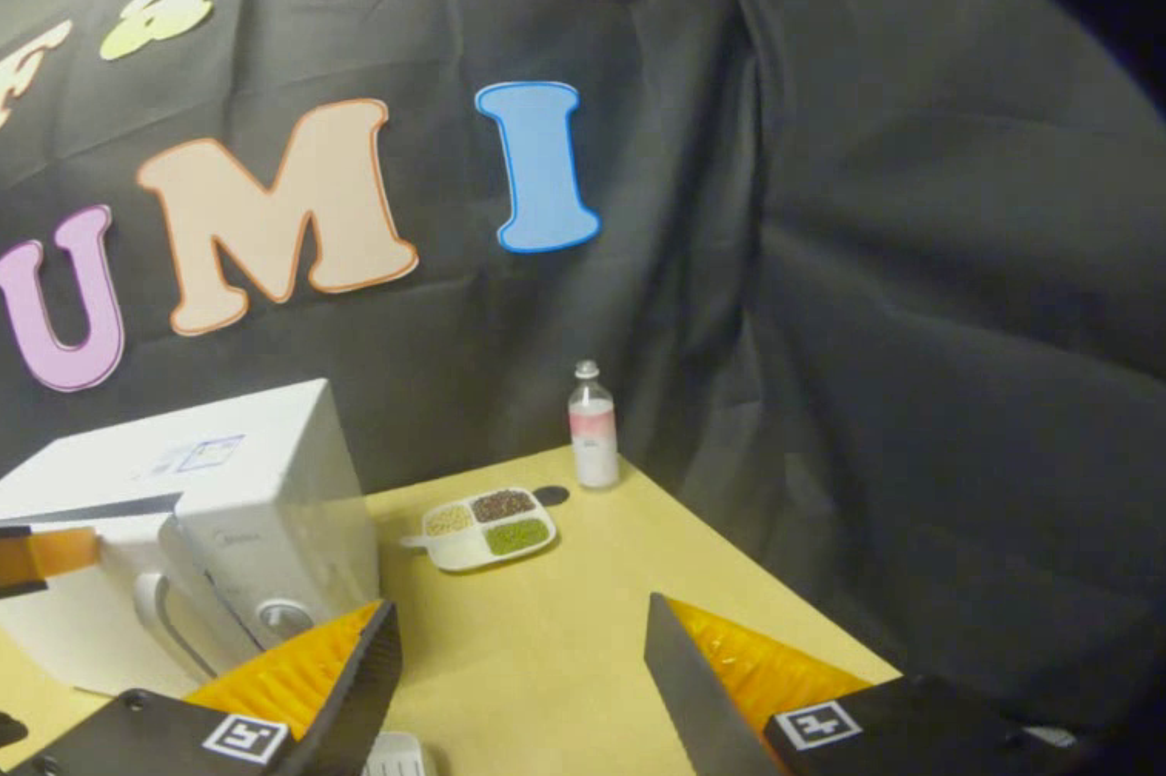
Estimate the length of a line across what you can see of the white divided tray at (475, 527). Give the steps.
True size ≈ 17.3 cm
Edges: (408, 547), (548, 514)
Size in pixels = sqrt((548 - 408)^2 + (547 - 514)^2) = 144 px
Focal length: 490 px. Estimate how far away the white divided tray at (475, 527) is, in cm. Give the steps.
Distance = focal length * true size / size in pixels = 490 * 17.3 / 144 = 58.9 cm
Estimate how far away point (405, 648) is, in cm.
40.1
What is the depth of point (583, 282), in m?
0.69
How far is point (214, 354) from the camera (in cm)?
58.1
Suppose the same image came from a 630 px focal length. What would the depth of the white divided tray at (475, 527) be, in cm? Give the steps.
Distance = focal length * true size / size in pixels = 630 * 17.3 / 144 = 75.7 cm
